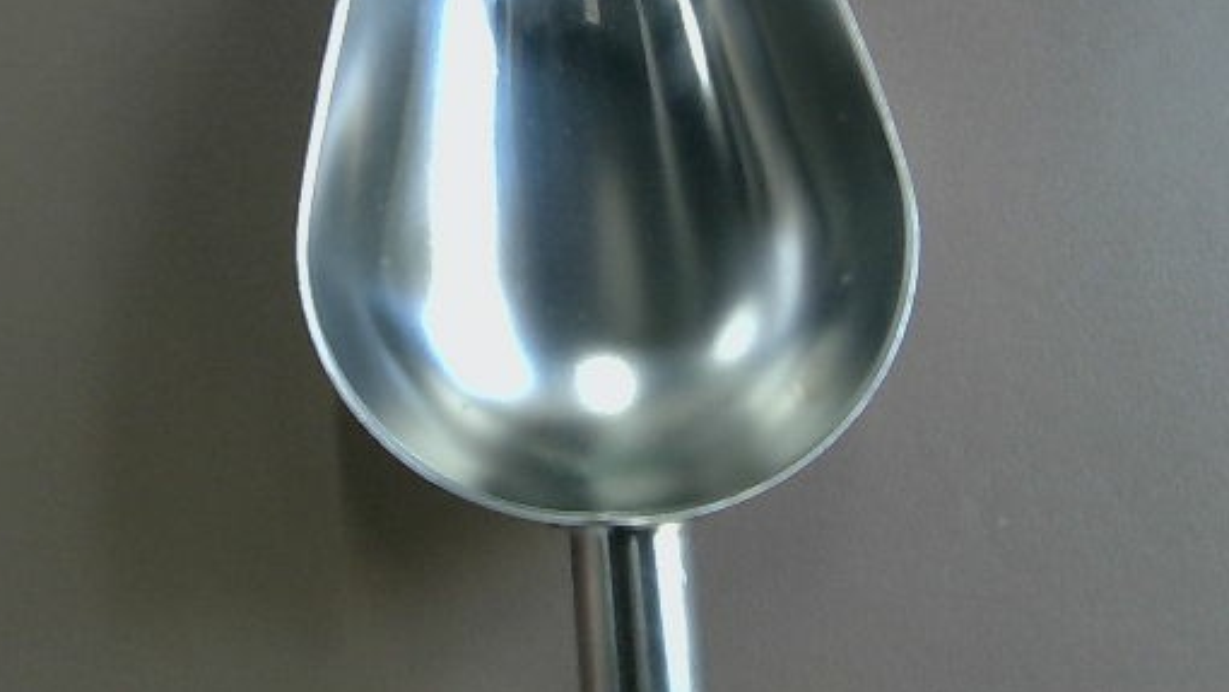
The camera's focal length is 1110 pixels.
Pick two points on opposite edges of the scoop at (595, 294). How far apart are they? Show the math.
True span ≈ 9.3 cm
Opposite edges: (307, 315), (915, 271)
Span in pixels = √((915 − 307)² + (315 − 271)²) = 610 px
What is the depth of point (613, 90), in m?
0.204
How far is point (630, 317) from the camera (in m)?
0.190
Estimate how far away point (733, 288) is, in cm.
18.9
